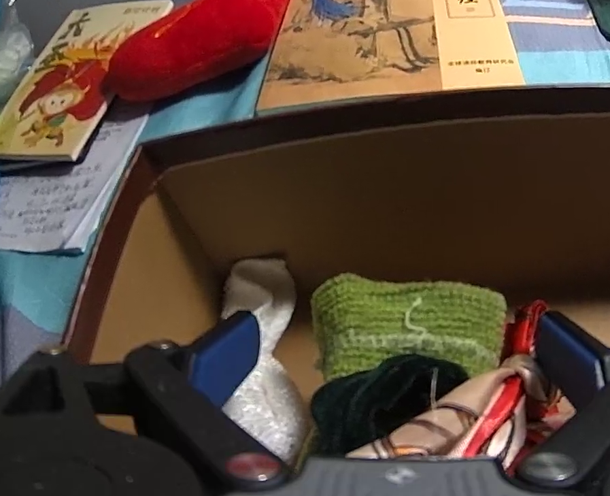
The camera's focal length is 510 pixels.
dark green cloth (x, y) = column 381, row 397
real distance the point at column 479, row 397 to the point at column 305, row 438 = 7.1 cm
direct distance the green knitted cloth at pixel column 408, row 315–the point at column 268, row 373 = 7.1 cm
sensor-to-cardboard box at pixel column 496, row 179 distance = 17.3 cm
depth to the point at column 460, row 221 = 19.1 cm
